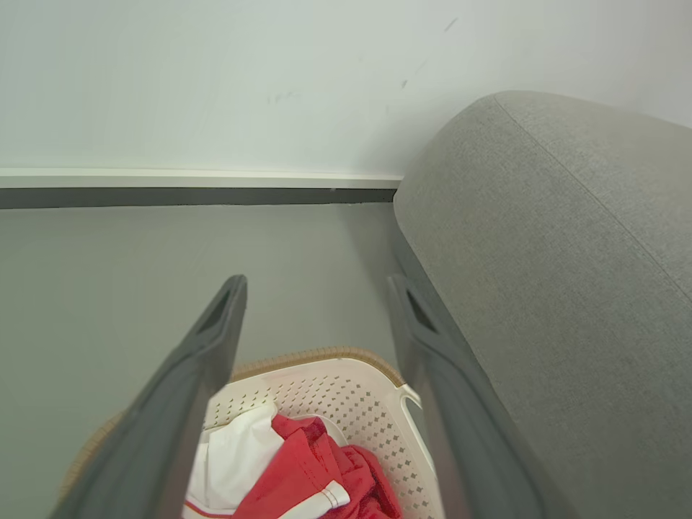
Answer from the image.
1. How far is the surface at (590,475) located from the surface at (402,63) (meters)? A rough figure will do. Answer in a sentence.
The distance is about 0.55 m.
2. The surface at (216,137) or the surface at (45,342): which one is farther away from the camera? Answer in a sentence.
It would be the surface at (216,137).
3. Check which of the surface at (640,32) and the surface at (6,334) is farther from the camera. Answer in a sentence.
I think the surface at (640,32).
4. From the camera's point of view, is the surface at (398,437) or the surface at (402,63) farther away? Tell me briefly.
The surface at (402,63), by depth.
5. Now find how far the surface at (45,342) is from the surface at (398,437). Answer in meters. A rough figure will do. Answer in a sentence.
The distance is about 0.42 m.
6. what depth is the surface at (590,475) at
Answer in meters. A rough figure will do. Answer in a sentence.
That's 0.34 m.
